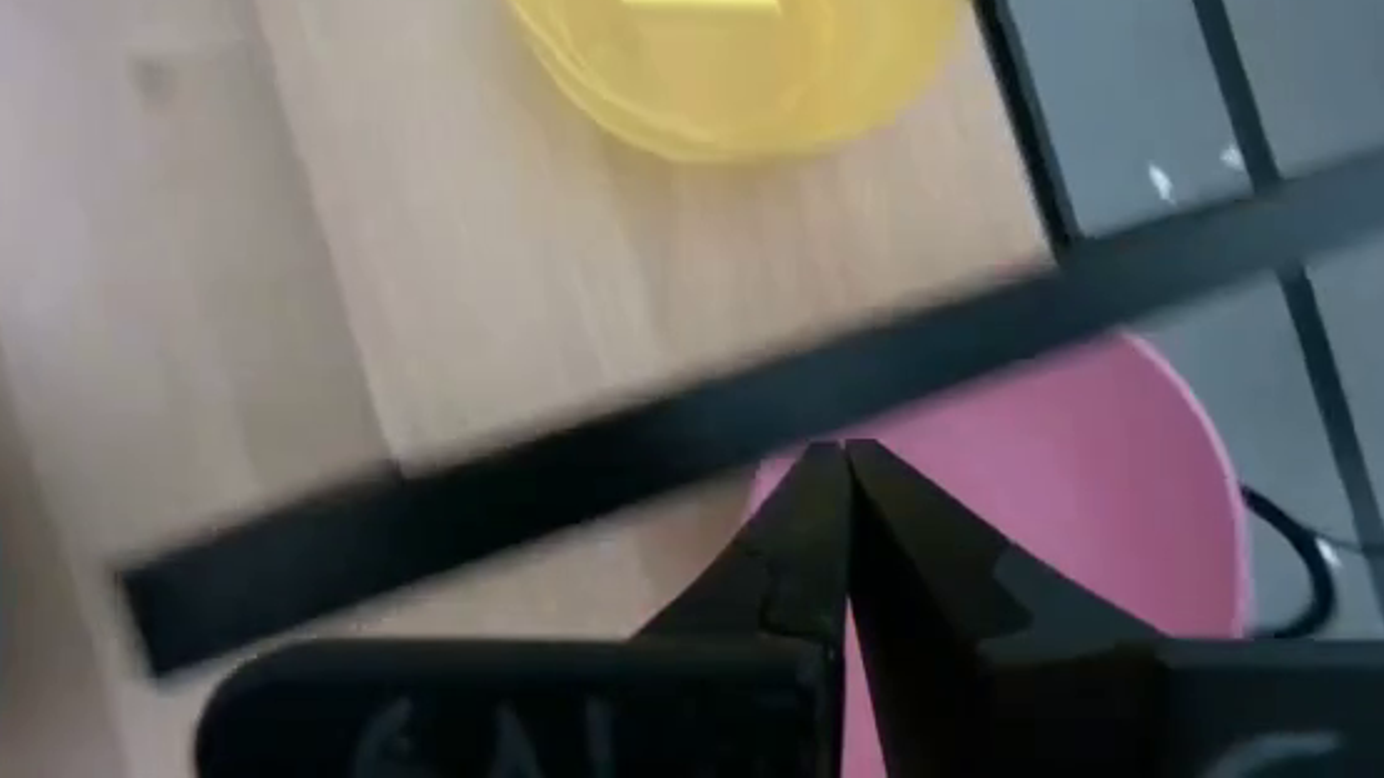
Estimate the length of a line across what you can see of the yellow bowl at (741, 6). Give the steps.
Real span ≈ 12.7 cm
Edge pixels: (519, 21), (956, 21)
Span in pixels = 956 − 519 = 437 px
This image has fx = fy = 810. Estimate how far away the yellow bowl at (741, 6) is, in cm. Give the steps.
Depth = focal length × real span ÷ span in pixels = 810 × 12.7 ÷ 437 = 23.5 cm
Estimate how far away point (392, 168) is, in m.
0.199
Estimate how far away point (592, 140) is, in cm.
21.3
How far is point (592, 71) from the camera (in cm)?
21.1
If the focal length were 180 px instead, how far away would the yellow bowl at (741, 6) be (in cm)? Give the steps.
Depth = focal length × real span ÷ span in pixels = 180 × 12.7 ÷ 437 = 5.2 cm
